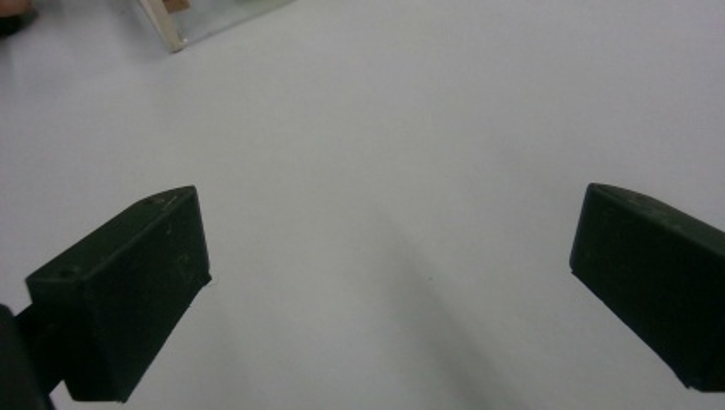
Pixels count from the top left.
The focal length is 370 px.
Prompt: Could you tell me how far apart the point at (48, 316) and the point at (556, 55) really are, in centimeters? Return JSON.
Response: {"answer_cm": 28.6}

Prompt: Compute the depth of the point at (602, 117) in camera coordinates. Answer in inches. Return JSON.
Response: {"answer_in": 8.4}

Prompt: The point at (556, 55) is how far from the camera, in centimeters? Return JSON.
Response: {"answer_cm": 24.7}

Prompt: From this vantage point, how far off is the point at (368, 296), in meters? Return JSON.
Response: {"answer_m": 0.174}

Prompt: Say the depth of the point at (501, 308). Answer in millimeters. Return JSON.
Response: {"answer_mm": 163}

